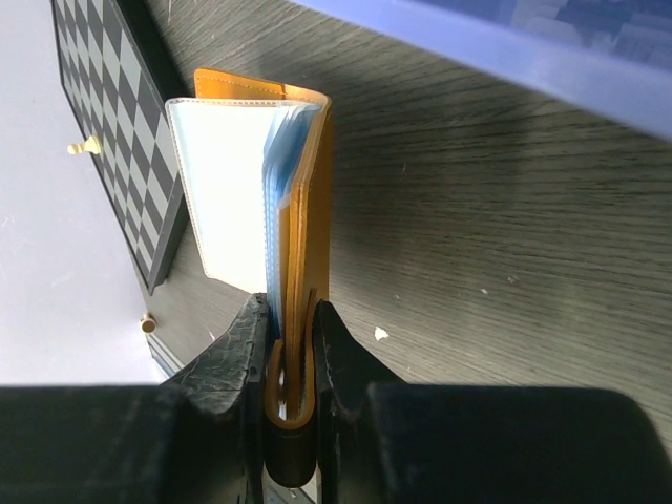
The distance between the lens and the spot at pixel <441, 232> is 16.2 centimetres.
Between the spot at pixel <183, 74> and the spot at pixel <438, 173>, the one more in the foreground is the spot at pixel <438, 173>.
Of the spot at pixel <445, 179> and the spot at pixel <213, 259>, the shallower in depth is the spot at pixel <445, 179>.
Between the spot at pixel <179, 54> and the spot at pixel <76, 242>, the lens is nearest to the spot at pixel <179, 54>.
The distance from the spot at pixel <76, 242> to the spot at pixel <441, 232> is 70.6 centimetres.
